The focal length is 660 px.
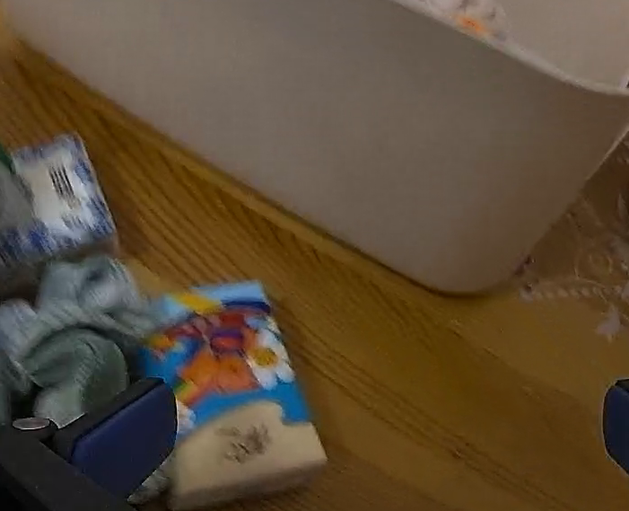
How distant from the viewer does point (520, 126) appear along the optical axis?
154mm

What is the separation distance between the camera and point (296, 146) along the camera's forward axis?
20.2 centimetres

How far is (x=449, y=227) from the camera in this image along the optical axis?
19.5 cm

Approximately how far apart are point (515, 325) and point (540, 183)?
0.234ft

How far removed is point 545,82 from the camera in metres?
0.140

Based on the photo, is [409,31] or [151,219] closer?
[409,31]

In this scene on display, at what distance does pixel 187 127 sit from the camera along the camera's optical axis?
0.738 feet

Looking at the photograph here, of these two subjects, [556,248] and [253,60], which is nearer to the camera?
[253,60]

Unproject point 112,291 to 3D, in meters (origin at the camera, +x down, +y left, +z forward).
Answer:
(0.010, 0.055, 0.175)

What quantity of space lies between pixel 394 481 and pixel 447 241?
0.075m

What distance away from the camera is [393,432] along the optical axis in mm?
196

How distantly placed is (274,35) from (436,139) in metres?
0.053

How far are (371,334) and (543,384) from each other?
0.205 feet

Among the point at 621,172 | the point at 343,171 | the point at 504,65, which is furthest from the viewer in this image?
the point at 621,172

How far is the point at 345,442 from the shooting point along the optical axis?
190 millimetres

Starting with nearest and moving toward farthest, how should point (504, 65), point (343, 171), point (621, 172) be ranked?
point (504, 65) < point (343, 171) < point (621, 172)

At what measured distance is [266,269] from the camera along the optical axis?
0.221 metres

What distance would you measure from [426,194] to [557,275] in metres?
0.089

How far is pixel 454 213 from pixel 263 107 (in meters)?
0.066

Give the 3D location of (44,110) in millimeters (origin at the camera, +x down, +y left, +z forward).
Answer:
(-57, 110, 248)

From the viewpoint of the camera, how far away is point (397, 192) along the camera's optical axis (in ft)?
0.633

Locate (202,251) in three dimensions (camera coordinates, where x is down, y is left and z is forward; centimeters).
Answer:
(-0.1, 3.8, 22.0)

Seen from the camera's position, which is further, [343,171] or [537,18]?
[537,18]
